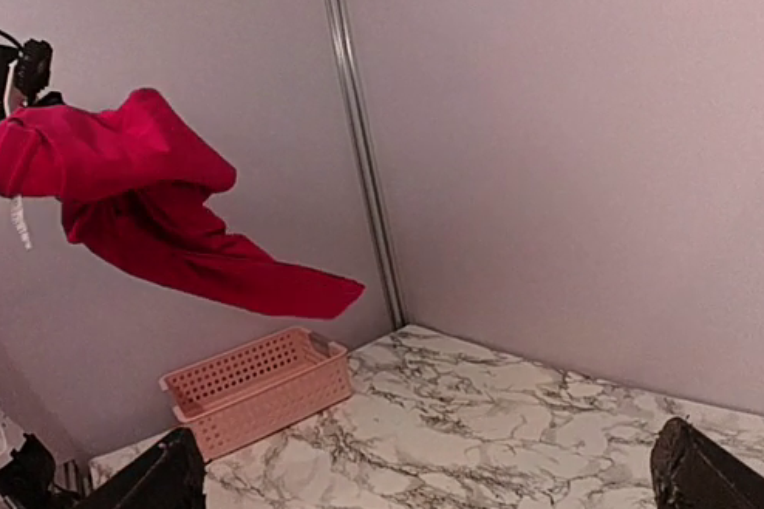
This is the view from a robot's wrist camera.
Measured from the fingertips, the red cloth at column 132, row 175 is 0.382 m away.
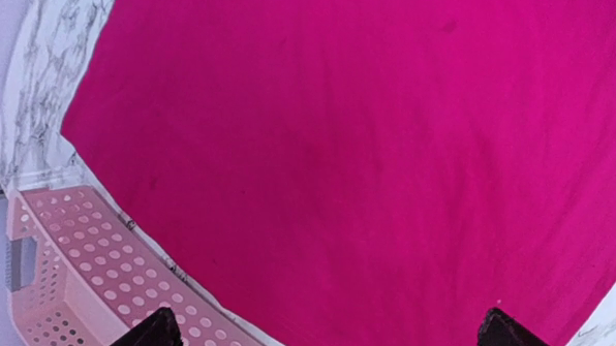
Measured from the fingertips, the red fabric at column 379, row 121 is 0.144 m away.
